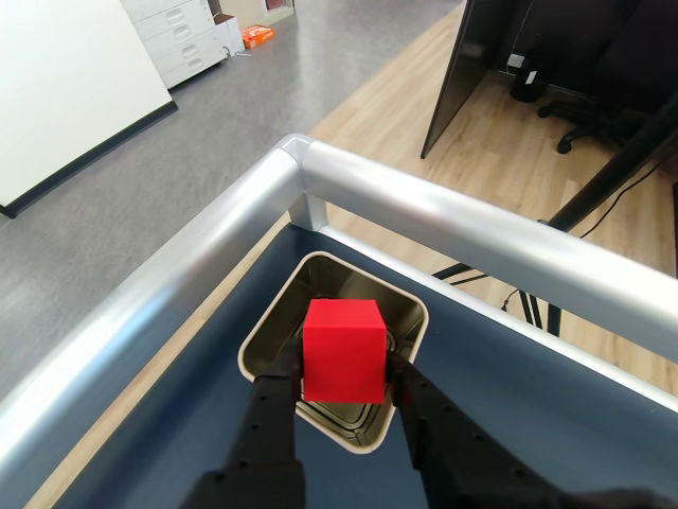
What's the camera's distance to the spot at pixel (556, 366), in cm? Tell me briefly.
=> Around 17.3 cm.
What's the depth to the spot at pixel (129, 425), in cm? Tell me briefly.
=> Around 16.7 cm.
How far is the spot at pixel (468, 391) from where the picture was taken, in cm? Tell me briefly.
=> About 17.0 cm from the camera.
